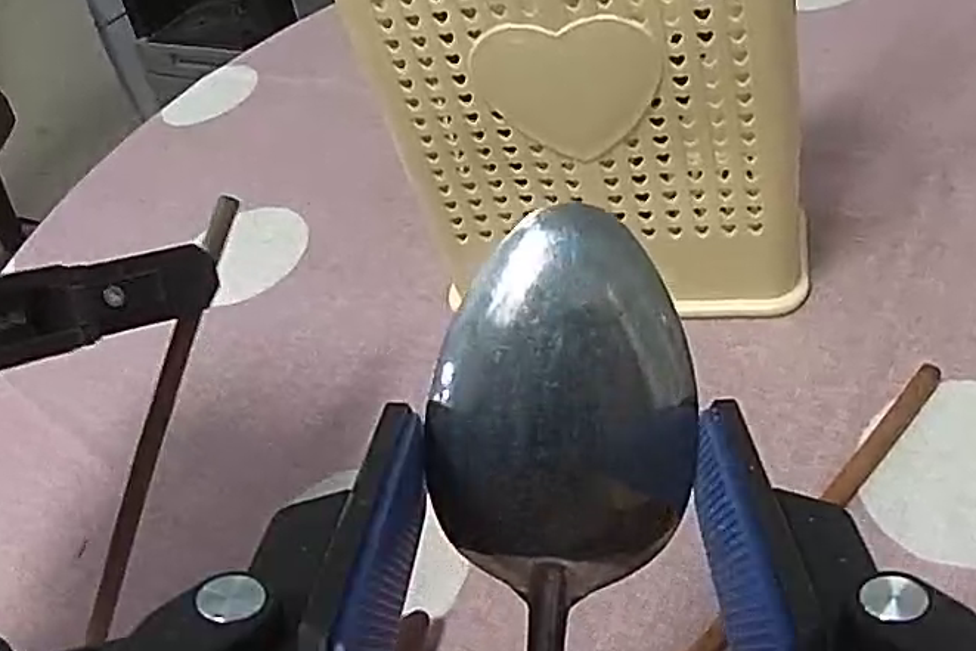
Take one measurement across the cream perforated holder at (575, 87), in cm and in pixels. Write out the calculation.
Actual size ≈ 13.0 cm
Edge pixels: (371, 81), (797, 67)
Size in pixels = √((797 - 371)² + (81 - 67)²) = 426 px
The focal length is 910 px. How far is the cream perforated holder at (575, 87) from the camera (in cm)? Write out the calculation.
Depth = focal length · actual size / size in pixels = 910 · 13.0 / 426 = 27.8 cm
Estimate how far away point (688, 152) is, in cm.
27.8
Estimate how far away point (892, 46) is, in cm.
44.0
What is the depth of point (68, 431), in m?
0.327
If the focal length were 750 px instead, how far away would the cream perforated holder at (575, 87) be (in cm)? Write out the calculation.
Depth = focal length · actual size / size in pixels = 750 · 13.0 / 426 = 22.9 cm
